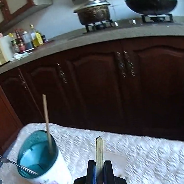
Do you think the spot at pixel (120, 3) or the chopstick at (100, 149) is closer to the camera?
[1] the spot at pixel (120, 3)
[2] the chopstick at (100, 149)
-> 2
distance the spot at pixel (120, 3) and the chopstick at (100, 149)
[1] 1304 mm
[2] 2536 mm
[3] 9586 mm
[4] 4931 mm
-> 1
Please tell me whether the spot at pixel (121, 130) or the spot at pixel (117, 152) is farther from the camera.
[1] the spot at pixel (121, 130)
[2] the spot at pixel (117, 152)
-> 1
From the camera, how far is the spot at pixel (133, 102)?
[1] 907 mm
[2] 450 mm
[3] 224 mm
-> 1
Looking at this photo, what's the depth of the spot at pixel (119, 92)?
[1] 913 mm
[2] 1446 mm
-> 1
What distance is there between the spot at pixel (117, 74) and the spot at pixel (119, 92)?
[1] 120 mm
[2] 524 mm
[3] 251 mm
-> 1
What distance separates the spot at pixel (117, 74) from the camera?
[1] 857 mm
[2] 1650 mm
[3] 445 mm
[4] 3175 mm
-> 1
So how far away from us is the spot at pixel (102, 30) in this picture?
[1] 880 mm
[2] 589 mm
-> 1
